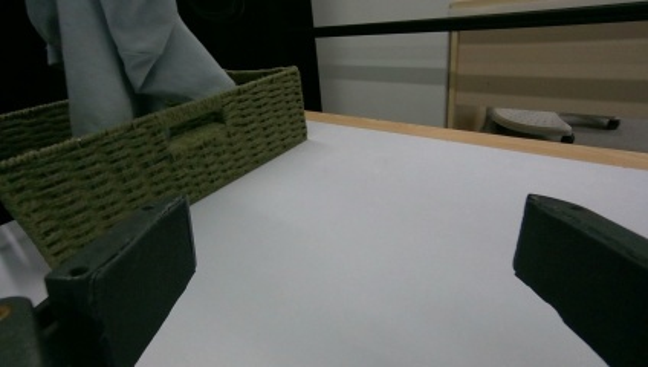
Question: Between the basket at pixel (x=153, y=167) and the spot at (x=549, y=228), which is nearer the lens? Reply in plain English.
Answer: Looks like the spot at (x=549, y=228).

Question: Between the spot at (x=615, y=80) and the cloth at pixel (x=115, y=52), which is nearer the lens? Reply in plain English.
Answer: Looks like the cloth at pixel (x=115, y=52).

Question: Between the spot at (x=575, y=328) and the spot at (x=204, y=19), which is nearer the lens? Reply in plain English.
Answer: Looks like the spot at (x=575, y=328).

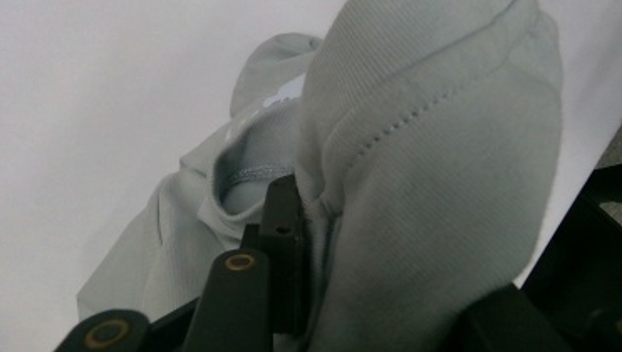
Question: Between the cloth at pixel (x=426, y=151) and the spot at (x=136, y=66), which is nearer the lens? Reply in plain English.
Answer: Looks like the cloth at pixel (x=426, y=151).

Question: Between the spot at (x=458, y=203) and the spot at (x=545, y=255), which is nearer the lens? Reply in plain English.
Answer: Looks like the spot at (x=458, y=203).

